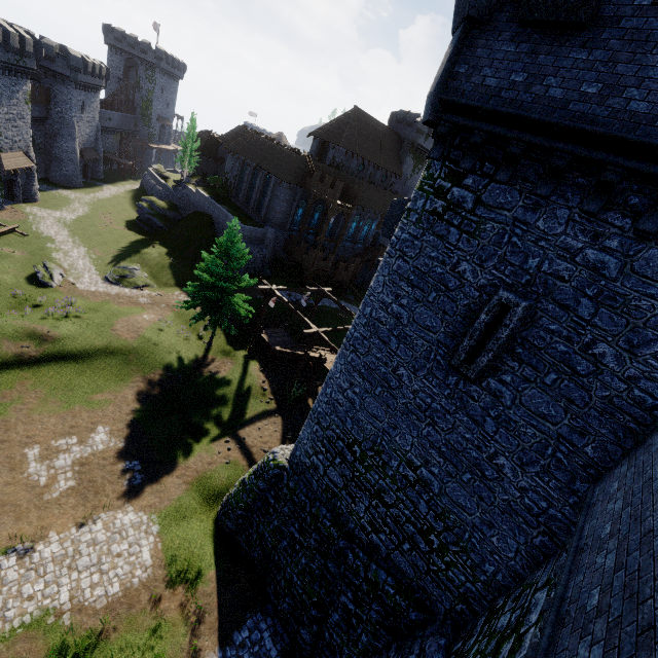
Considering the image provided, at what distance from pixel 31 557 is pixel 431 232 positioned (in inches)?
744

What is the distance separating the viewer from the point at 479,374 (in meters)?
8.51

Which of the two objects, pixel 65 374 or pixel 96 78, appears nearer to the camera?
pixel 65 374

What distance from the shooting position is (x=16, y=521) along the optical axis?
13805 mm

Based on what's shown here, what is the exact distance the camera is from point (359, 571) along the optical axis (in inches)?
448

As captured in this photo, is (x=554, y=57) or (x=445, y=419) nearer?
(x=554, y=57)

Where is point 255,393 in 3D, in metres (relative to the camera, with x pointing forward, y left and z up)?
(25.14, 5.62, -4.91)

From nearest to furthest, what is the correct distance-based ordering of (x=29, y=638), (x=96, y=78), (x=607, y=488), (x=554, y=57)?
(x=607, y=488) → (x=554, y=57) → (x=29, y=638) → (x=96, y=78)

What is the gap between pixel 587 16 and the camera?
612cm

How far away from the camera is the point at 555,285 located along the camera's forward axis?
7363 millimetres

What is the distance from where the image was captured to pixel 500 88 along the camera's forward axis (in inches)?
293

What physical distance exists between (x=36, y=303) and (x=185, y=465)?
1914 centimetres

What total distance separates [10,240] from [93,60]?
112 ft

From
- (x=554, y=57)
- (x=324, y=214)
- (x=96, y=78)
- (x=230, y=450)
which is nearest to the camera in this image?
(x=554, y=57)

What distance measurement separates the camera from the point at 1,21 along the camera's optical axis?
101ft

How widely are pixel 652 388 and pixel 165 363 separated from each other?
85.5 feet

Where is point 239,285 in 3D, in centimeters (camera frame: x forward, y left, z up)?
(2588, 708, 344)

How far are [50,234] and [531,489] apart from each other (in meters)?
47.3

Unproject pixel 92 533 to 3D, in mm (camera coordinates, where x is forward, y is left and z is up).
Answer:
(14219, 10242, -8820)

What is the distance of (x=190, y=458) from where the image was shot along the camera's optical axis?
63.0ft

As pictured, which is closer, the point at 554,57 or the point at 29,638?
the point at 554,57

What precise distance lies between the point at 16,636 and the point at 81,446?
828 cm

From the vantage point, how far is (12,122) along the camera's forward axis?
117ft
